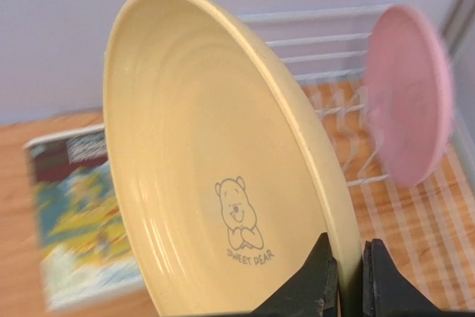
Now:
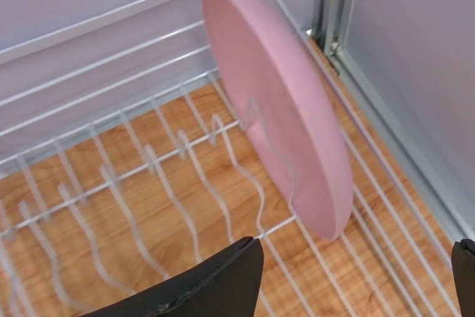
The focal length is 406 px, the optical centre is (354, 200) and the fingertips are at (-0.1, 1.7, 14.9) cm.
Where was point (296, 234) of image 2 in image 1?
[383, 191]
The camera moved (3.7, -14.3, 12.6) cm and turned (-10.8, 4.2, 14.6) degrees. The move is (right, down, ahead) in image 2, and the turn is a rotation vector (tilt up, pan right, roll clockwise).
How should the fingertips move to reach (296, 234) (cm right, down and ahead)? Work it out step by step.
In image 1: (383, 191)
Lens distortion: small
Without the rotation = (383, 191) rotated by (10.8, -4.2, -14.6) degrees = (341, 111)
Shift in y = 111 - 234 = -123 px
Pixels from centre = 111 - 200 = -89 px
Depth = (focal length × move down - pixels from centre × move ahead) / shift = (406 × (-14.3) - (-89) × 12.6) / (-123) = (-5805.8 - (-1121.4)) / (-123) = -4684.4 / (-123) = 38.1 cm
Right of the camera = (x - centre x) × depth / focal length = (296 - 354) × 38.1 / 406 = -5.4 cm
Down from the camera = (y - centre y) × depth / focal length = (234 - 200) × 38.1 / 406 = 3.2 cm
Offset = (right, down, depth) - fingertips = (-5.4, 3.2, 38.1) - (-0.1, 1.7, 14.9) = (-5.3, 1.5, 23.2) cm
Between the fingers? no
